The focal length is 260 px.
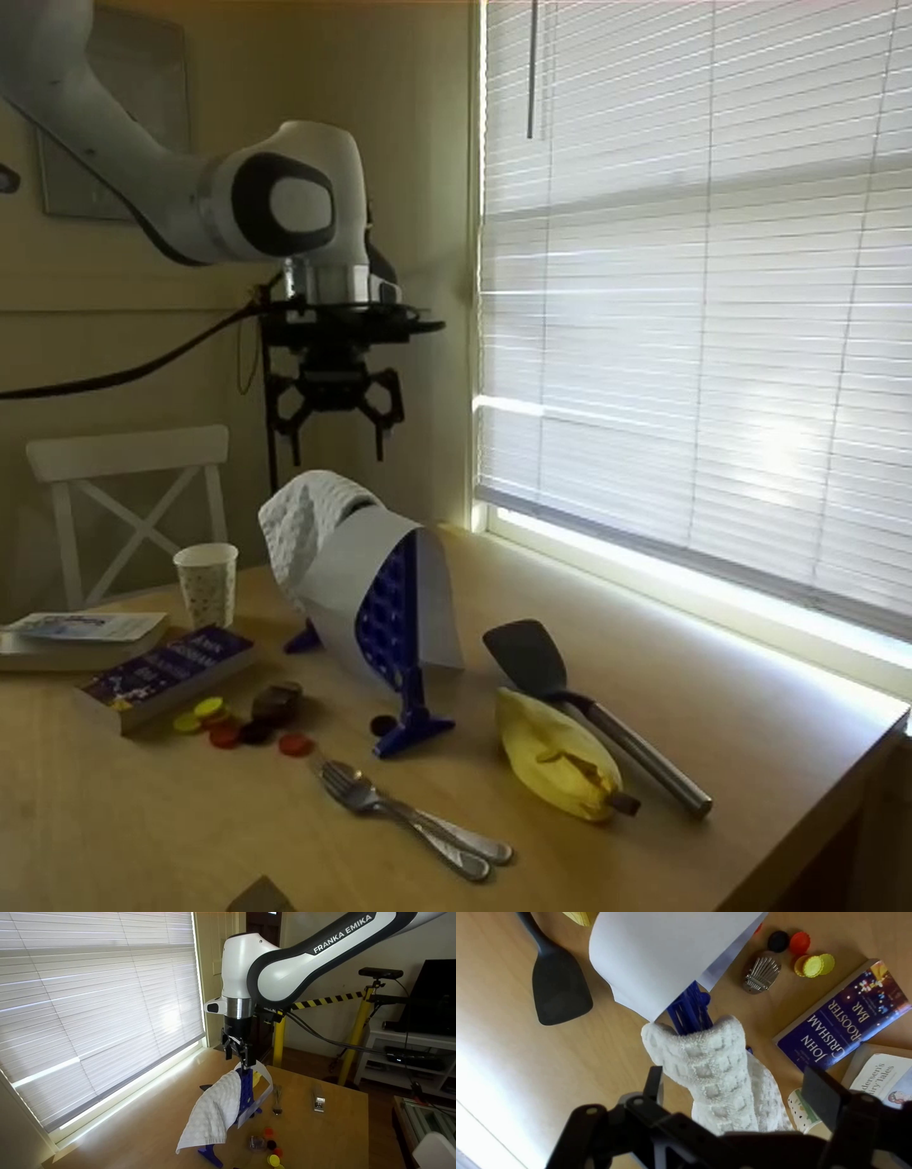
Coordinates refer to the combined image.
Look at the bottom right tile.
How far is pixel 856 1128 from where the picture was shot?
0.09 m

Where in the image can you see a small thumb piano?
[762,972]

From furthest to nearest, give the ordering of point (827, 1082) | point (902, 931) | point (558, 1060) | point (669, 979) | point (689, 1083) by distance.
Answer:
point (558, 1060) > point (902, 931) > point (689, 1083) > point (669, 979) > point (827, 1082)

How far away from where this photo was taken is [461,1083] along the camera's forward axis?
509 mm

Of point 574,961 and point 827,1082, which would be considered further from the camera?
point 574,961

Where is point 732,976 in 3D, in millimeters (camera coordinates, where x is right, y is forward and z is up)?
(75, 416, 104)

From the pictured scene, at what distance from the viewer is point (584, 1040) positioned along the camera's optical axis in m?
0.46

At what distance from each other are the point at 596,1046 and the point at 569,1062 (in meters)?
0.06

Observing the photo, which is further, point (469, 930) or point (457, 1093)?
point (457, 1093)

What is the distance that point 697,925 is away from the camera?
0.16m

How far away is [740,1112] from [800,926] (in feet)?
1.01

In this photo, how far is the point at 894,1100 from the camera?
0.48 meters

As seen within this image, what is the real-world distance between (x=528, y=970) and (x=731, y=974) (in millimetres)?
325

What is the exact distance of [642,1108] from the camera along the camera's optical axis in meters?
0.11

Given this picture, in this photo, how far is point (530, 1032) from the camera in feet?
1.51

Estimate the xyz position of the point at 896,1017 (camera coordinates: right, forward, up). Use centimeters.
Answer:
(33.3, 41.3, 3.8)

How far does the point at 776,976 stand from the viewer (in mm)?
394

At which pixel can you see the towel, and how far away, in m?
(712, 1080), 0.203 m

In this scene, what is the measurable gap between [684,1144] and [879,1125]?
0.229 ft
